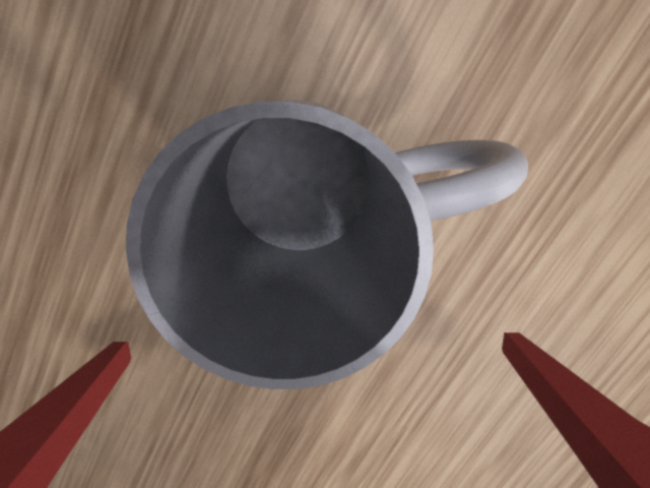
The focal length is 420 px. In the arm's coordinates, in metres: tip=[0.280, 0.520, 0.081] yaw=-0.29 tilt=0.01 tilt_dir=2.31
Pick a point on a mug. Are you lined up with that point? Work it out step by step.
Mug: at (296, 238)
Spot straight below the gripper: (317, 247)
Offset right in the image ≈ -0.009 m
Offset up in the image ≈ 0.006 m
Image right, in the arm's axes = (cos(yaw), sin(yaw)) = (cos(-0.29), sin(-0.29)) = (0.958, -0.286)
Image up, in the arm's axes = (-sin(yaw), cos(yaw)) = (0.286, 0.958)
Move = offset right * image right + offset up * image up = -0.009 * (0.958, -0.286) + 0.006 * (0.286, 0.958) = (-0.007, 0.008) m
New position = tip + move = (0.280, 0.520) + (-0.007, 0.008) = (0.273, 0.528) m
Distance to move = sqrt((-0.007)^2 + 0.008^2) = 0.011 m
Lined up (within 0.02 m)? 0.011 < 0.02, so yes
